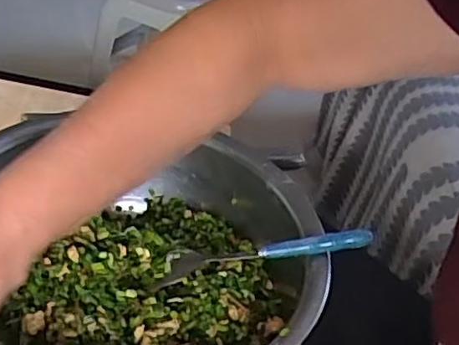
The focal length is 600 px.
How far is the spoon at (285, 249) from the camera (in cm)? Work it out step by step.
Opposite edges: (160, 280), (372, 237)
True span parallel to the image plane: about 15.5 cm
Span in the image = sqrt((372 - 160)^2 + (280 - 237)^2) = 216 px
Distance = focal length * true span / span in the image = 600 * 15.5 / 216 = 43.1 cm
